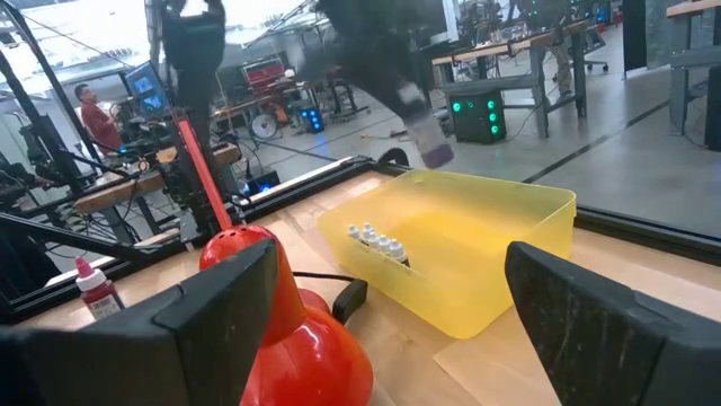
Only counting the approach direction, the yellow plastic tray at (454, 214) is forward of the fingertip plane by 38.0 centimetres.
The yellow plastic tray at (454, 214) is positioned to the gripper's right.
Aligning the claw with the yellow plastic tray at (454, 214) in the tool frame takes 12.1 centimetres right and 13.8 centimetres down.
